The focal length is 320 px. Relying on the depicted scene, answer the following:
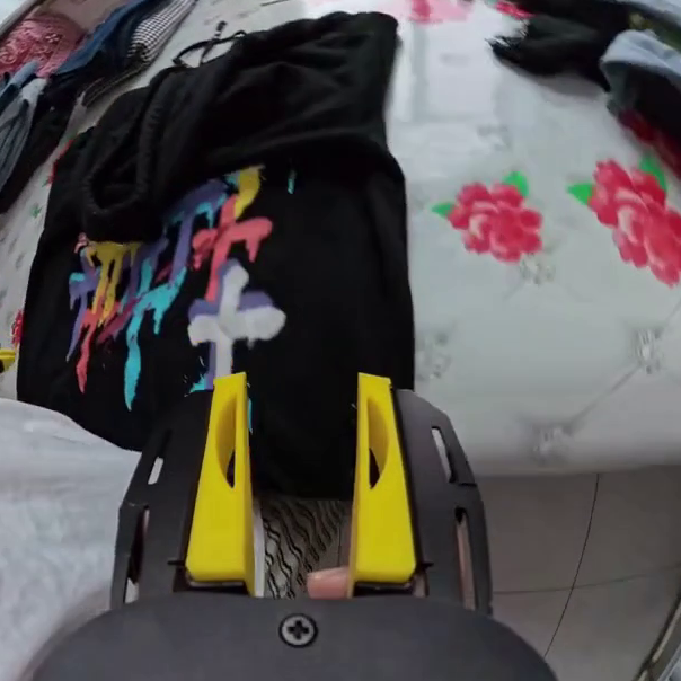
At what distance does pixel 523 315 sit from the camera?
265 mm

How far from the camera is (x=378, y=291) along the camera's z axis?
28.7 cm

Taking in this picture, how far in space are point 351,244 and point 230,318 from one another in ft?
0.461

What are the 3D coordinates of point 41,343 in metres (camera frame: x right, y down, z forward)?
(-0.536, -0.015, 0.406)

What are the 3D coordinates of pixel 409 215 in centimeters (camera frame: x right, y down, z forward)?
(7.2, -12.5, 30.8)

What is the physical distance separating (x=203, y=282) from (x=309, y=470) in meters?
0.231

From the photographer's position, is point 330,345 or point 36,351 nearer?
point 330,345

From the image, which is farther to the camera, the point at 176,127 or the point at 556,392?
the point at 176,127

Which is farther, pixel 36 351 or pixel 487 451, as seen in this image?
pixel 36 351

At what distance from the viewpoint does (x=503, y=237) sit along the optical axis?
28.5 centimetres

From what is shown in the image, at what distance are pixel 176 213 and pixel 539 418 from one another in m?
0.472

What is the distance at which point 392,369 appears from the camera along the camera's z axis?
10.52 inches

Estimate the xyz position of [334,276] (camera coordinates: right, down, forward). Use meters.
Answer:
(-0.005, -0.060, 0.296)

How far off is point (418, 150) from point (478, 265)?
15.1cm

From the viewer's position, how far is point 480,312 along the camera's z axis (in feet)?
0.896

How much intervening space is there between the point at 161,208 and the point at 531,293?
0.439m

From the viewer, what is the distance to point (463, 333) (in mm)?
272

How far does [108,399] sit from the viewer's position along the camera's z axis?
33.5 centimetres

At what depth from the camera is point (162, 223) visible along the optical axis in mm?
375

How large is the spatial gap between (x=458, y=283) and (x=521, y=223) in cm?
9.8

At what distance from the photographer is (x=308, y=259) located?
30.7 centimetres
